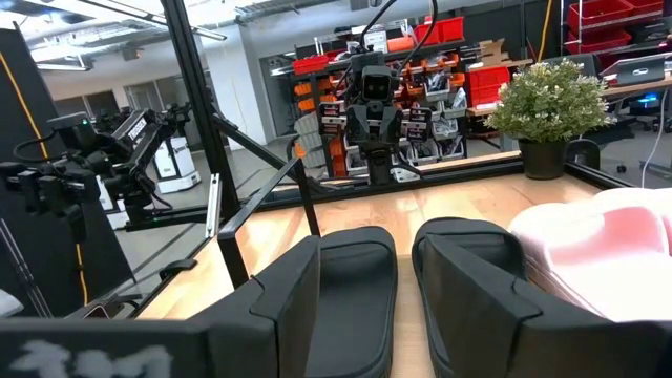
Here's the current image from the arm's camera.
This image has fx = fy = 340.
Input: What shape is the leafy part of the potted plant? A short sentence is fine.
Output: The foliage forms a rounded, bushy dome.
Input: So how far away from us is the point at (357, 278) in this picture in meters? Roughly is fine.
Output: 0.3 m
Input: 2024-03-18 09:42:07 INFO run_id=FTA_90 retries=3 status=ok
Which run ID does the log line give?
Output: The run ID is FTA_90.
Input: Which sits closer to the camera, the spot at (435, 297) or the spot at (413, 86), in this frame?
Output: The spot at (435, 297)
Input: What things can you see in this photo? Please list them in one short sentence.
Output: I can see robot arms, a wooden table, a potted plant, two dark padded objects, something pink, and shelves of red and orange bins.
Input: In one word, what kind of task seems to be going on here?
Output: Manipulation
